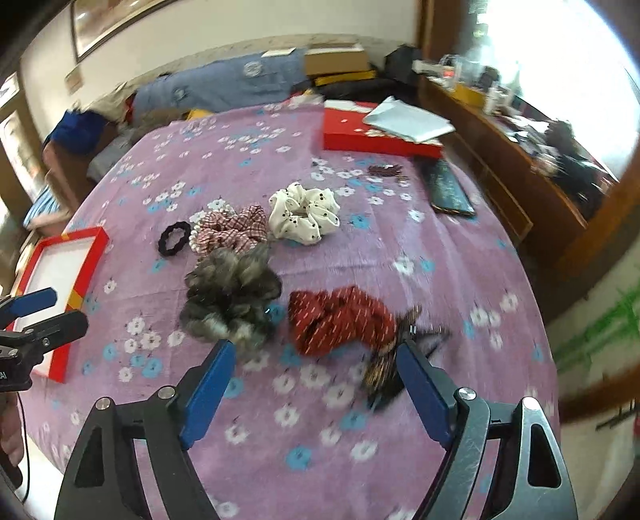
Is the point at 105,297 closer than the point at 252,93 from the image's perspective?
Yes

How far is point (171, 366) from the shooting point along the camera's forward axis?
0.683 ft

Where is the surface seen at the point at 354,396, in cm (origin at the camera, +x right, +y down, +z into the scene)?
(3.4, 10.7, 19.8)

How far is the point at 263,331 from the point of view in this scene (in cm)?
20.7

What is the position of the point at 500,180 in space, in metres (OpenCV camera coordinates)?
(0.446, -0.231, 0.436)

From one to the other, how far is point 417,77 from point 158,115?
1724 mm

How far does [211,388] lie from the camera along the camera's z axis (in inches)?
3.25

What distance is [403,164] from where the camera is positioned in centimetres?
39.7

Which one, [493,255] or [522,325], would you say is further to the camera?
[493,255]

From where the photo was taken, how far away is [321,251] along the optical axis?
0.29 meters

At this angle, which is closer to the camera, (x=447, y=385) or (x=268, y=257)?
(x=447, y=385)

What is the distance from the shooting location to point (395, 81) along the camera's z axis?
957 mm

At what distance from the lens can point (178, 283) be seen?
263 mm

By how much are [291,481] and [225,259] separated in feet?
0.68

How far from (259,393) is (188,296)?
11.0 centimetres

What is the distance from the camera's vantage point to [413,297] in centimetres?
25.0

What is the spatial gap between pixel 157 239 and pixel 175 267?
0.08 m

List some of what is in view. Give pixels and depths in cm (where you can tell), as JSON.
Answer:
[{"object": "dark beaded bracelet", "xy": [384, 169]}, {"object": "pink plaid scrunchie", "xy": [232, 229], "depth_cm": 26.3}, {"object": "dark flat case", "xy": [448, 191], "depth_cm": 34.6}, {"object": "red lid", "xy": [372, 139], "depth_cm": 39.4}, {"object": "brown patterned bow", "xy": [380, 372], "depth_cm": 18.0}]
